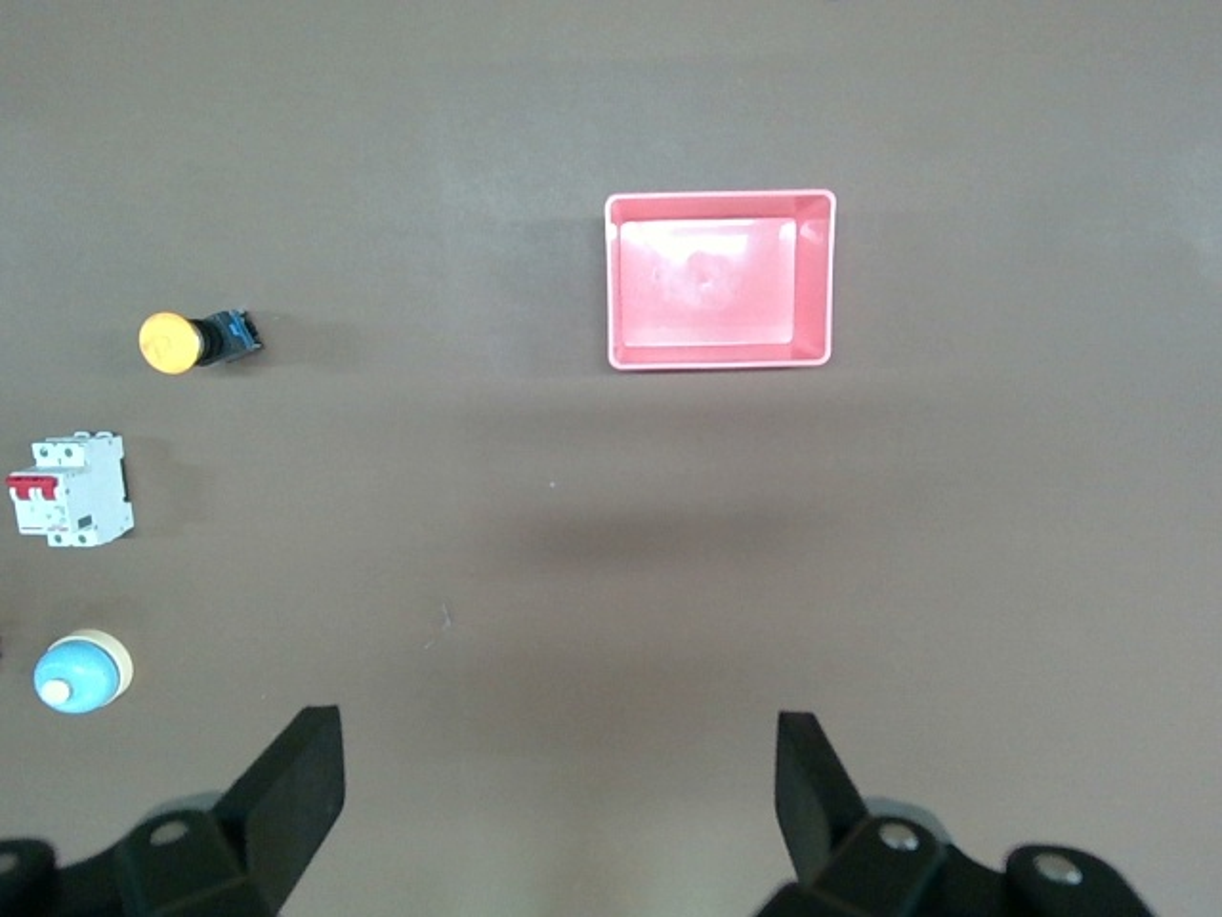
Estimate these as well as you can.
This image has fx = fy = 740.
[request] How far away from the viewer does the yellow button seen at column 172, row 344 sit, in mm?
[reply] ~470 millimeters
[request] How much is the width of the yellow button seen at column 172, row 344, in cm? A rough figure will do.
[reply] ~4 centimeters
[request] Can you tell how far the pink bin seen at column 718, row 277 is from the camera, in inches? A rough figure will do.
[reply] ~21 inches
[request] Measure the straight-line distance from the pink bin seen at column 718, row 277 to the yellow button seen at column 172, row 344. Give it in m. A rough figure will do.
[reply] ~0.37 meters
